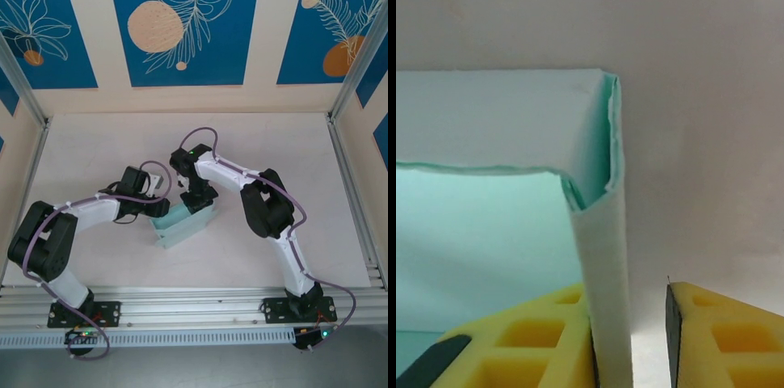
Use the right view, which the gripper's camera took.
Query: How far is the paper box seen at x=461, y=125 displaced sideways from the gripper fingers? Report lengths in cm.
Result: Close to 2.9 cm to the left.
